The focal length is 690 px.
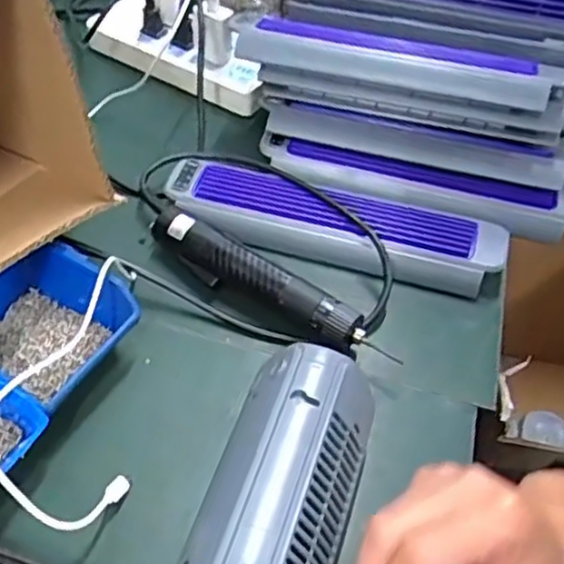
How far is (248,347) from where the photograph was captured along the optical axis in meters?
0.55

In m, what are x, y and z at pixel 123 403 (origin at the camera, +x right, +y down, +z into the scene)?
(-0.118, 0.090, 0.502)

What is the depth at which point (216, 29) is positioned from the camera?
72.9cm

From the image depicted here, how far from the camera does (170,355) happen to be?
0.53m

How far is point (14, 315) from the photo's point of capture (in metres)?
0.54

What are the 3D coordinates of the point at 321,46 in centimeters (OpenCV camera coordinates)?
(3.6, -21.6, 64.1)

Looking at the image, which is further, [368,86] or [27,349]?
[368,86]

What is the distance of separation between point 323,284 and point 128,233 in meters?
0.18

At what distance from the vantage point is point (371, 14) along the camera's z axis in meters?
0.66

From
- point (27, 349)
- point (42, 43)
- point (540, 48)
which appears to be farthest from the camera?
point (540, 48)

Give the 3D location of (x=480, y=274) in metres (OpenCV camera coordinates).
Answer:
(0.167, -0.006, 0.594)

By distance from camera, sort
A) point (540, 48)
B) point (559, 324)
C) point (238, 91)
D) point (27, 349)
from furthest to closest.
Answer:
point (559, 324) > point (238, 91) > point (540, 48) > point (27, 349)

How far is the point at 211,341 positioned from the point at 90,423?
115 millimetres

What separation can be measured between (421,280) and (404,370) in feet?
0.31

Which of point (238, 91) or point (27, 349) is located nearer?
point (27, 349)

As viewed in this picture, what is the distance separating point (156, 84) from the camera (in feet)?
2.55

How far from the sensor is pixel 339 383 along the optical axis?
437 millimetres

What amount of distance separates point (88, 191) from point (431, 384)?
1.007ft

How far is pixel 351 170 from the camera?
668 millimetres

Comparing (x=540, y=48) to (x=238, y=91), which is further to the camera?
(x=238, y=91)

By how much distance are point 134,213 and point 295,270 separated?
0.16 metres

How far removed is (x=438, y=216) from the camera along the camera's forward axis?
63.2 centimetres

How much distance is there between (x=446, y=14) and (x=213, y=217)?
286mm
